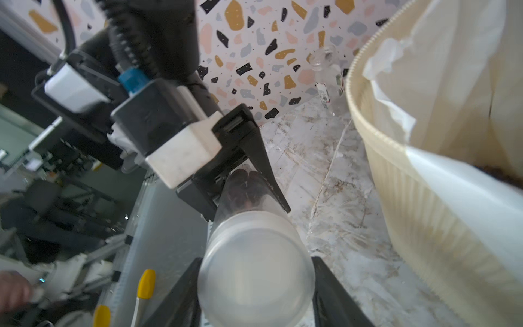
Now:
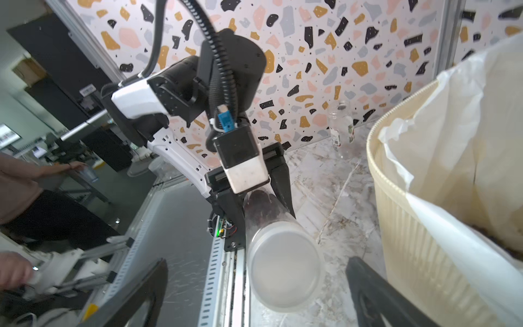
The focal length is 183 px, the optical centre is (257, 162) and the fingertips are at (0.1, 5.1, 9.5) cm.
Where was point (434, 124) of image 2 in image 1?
[440, 42]
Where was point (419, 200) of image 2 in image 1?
[421, 154]
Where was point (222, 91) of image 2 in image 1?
[121, 44]
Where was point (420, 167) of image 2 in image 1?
[423, 106]
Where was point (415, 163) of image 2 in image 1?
[416, 102]
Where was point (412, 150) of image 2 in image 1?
[411, 84]
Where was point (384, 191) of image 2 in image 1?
[374, 149]
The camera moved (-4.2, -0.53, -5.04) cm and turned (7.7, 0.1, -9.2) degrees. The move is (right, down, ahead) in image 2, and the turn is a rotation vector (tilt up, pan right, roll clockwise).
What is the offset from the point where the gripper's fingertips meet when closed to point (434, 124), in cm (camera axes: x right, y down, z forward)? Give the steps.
Match in image 1: (440, 42)
Lens distortion: small, but non-square pixels can throw off triangulation
Depth by eye ≈ 21.2 cm
Right of the camera ≈ 20.5 cm
Down from the camera ≈ -4.0 cm
From the fingertips = (right, down, depth) - fingertips = (20.5, -4.0, 21.2) - (0.1, 5.1, 9.5) = (20.4, -9.1, 11.7) cm
Would closing now pinch that exact spot? no
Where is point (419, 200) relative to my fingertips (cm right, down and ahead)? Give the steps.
Match in image 1: (421, 154)
Lens distortion: small
With the camera's turn undone = (421, 154) rotated by (-7.7, -0.1, 9.2) degrees = (420, 205)
Shift in y = 205 - 200 = 5 px, too small to triangulate
Depth by eye ≈ 12.8 cm
Right of the camera ≈ 11.3 cm
Down from the camera ≈ 2.5 cm
From the fingertips = (right, down, depth) - fingertips = (11.3, 2.5, 12.8) - (0.1, 5.1, 9.5) = (11.2, -2.6, 3.3) cm
Would closing now pinch that exact spot? no
